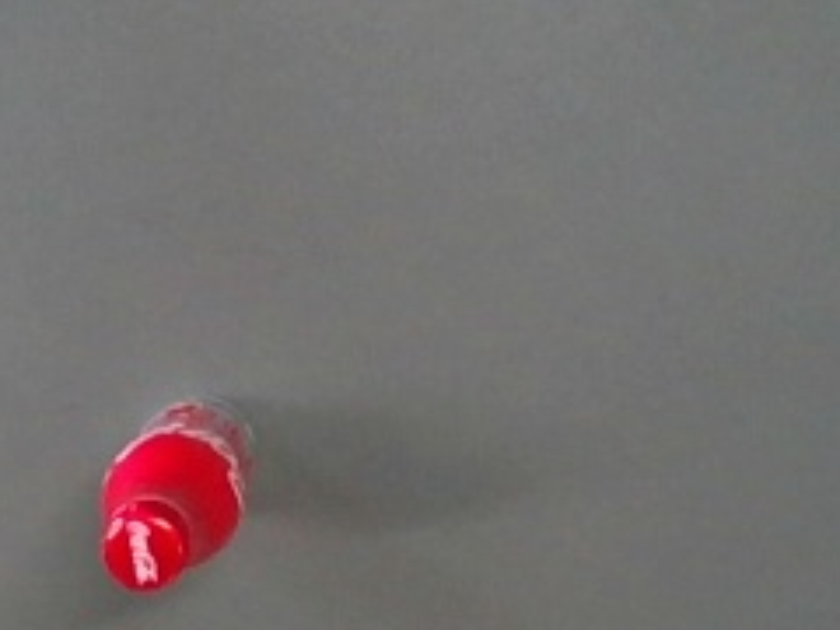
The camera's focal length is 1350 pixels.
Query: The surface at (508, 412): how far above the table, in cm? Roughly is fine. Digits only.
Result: 0
